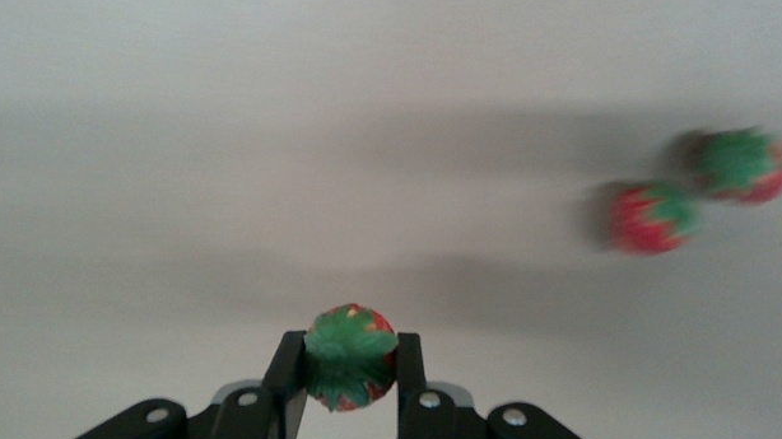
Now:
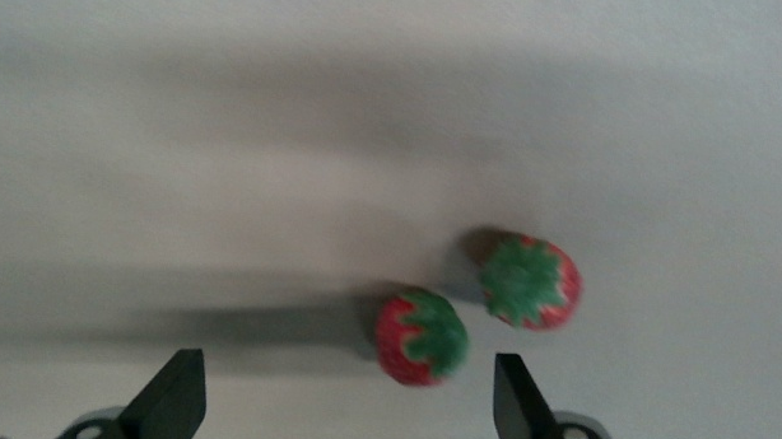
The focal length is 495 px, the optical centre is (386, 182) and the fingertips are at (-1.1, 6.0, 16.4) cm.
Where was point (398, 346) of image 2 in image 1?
[639, 220]
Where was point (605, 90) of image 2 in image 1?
out of view
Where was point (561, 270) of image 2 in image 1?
[771, 146]
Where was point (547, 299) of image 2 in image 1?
[762, 169]
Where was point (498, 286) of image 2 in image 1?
[713, 167]
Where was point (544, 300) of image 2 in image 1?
[760, 170]
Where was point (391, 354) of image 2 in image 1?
[634, 226]
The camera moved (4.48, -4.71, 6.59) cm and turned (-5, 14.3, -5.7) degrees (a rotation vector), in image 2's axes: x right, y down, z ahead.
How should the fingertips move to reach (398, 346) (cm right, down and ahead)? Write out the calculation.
Match in image 1: (639, 220)
Lens distortion: small
With the camera's turn undone = (639, 220) rotated by (5, -14.3, 5.7) degrees = (495, 192)
Shift in y = 192 - 346 = -154 px
Pixels from centre = 192 - 182 = 10 px
Depth = (focal length * move down - pixels from centre * move ahead) / shift = (495 * (-4.71) - 10 * 6.59) / (-154) = (-2331.45 - 65.9) / (-154) = -2397.35 / (-154) = 15.6 cm
Right of the camera = (x - centre x) * depth / focal length = (398 - 386) * 15.6 / 495 = 0.4 cm
Down from the camera = (y - centre y) * depth / focal length = (346 - 182) * 15.6 / 495 = 5.2 cm
From the fingertips = (right, down, depth) - fingertips = (0.4, 5.2, 15.6) - (-1.1, 6.0, 16.4) = (1.5, -0.8, -0.8) cm
Between the fingers? yes
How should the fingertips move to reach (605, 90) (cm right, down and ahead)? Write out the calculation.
Match in image 1: out of view, so can't triangulate
Depth by eye ~ 16.2 cm
Right of the camera = (x - centre x) * depth / focal length = (605 - 386) * 16.2 / 495 = 7.2 cm
Down from the camera = (y - centre y) * depth / focal length = (90 - 182) * 16.2 / 495 = -3.0 cm
From the fingertips = (right, down, depth) - fingertips = (7.2, -3.0, 16.2) - (-1.1, 6.0, 16.4) = (8.3, -9.0, -0.2) cm
Between the fingers? no
